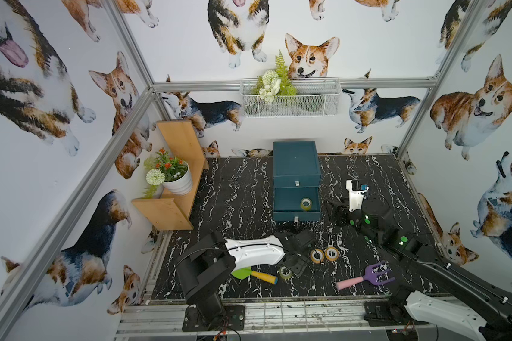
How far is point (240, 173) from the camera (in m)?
1.175
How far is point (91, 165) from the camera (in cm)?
64.5
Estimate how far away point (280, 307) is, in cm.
78.3
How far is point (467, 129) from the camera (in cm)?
83.3
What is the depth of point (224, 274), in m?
0.451
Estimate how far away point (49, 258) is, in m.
0.491
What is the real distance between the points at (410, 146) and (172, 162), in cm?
116.3
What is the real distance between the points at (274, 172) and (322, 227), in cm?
32.6
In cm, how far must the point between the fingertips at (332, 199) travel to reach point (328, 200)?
4.5
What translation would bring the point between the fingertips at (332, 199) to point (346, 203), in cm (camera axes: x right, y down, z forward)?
2.0, 0.3, -9.4
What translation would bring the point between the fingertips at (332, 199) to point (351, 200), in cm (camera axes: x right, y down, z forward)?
3.3, -0.7, -10.0
